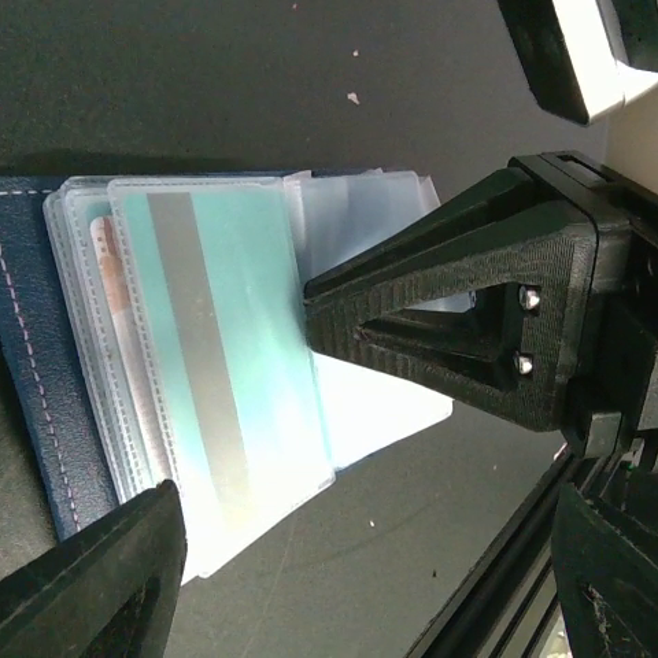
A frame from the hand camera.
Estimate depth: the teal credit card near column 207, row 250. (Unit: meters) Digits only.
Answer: 0.135
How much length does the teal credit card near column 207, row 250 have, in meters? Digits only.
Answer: 0.094
